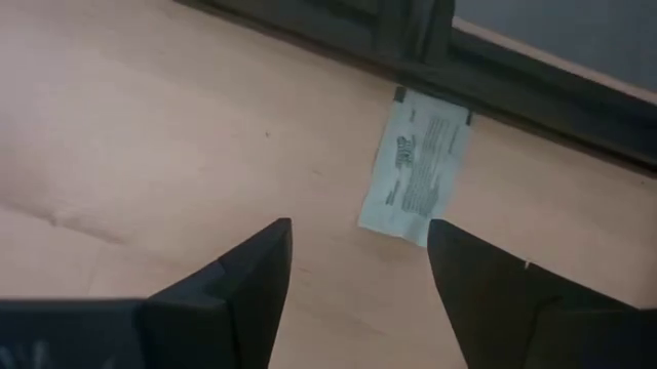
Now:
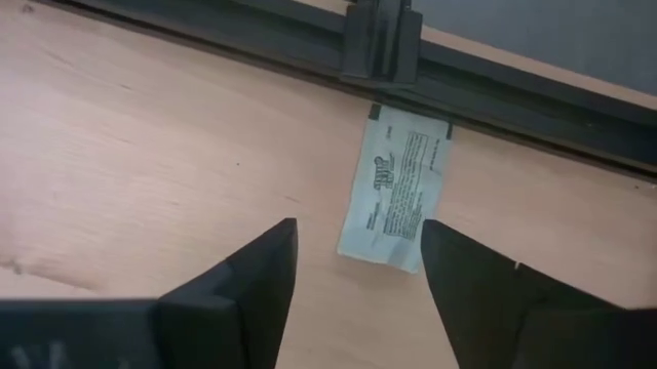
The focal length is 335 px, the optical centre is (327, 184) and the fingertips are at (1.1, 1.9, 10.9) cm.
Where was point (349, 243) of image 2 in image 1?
[368, 216]
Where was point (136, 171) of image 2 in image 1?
[169, 136]
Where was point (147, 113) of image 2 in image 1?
[184, 81]
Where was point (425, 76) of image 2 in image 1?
[453, 62]
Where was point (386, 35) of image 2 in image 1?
[421, 20]
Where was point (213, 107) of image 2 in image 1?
[246, 79]
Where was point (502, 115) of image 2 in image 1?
[522, 104]
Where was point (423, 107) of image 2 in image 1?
[447, 92]
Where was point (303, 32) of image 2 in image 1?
[340, 12]
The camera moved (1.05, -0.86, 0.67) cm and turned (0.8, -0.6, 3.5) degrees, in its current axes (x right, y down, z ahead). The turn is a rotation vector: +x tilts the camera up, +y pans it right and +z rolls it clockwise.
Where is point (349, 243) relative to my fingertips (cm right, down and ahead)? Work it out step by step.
In image 1: (368, 216)
Lens distortion: small
Without the rotation = (368, 216) rotated by (-0.8, 0.6, -3.5) degrees = (374, 218)
Shift in x = 374 - 349 = 25 px
Pixels from centre = 374 - 327 = 47 px
Depth = (focal length * move right - pixels from centre * move ahead) / shift = (335 * 1.05 - 47 * 0.67) / 25 = (351.75 - 31.49) / 25 = 320.26 / 25 = 12.8 cm
Right of the camera = (x - centre x) * depth / focal length = (349 - 327) * 12.8 / 335 = 0.8 cm
Down from the camera = (y - centre y) * depth / focal length = (243 - 184) * 12.8 / 335 = 2.3 cm
Offset = (right, down, depth) - fingertips = (0.8, 2.3, 12.8) - (1.1, 1.9, 10.9) = (-0.3, 0.4, 1.9) cm
Between the fingers? no
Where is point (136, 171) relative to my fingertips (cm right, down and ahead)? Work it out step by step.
In image 1: (169, 136)
Lens distortion: small
Without the rotation = (169, 136) rotated by (-0.8, 0.6, -3.5) degrees = (171, 151)
Shift in x = 171 - 136 = 35 px
Pixels from centre = 171 - 327 = -156 px
Depth = (focal length * move right - pixels from centre * move ahead) / shift = (335 * 1.05 - (-156) * 0.67) / 35 = (351.75 - (-104.52)) / 35 = 456.27 / 35 = 13.0 cm
Right of the camera = (x - centre x) * depth / focal length = (136 - 327) * 13.0 / 335 = -7.4 cm
Down from the camera = (y - centre y) * depth / focal length = (171 - 184) * 13.0 / 335 = -0.5 cm
Offset = (right, down, depth) - fingertips = (-7.4, -0.5, 13.0) - (1.1, 1.9, 10.9) = (-8.5, -2.4, 2.1) cm
Between the fingers? no
